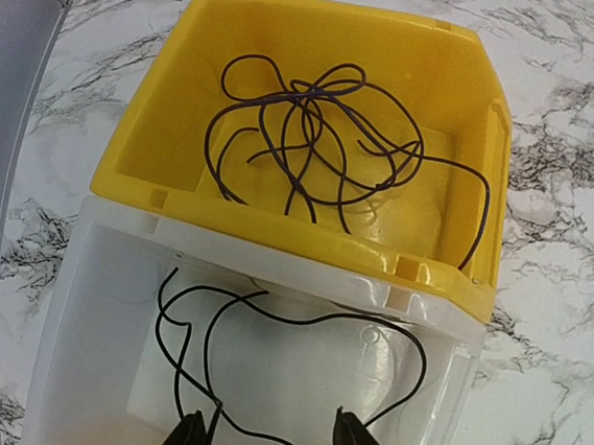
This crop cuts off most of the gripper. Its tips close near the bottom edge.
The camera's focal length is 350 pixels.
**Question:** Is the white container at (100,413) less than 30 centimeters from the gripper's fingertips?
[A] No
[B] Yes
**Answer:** B

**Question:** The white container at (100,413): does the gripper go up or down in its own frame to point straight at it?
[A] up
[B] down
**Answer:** B

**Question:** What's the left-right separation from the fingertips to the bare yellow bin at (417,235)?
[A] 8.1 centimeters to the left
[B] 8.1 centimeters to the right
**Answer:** B

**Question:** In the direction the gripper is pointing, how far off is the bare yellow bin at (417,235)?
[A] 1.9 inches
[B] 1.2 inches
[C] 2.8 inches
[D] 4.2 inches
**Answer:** D

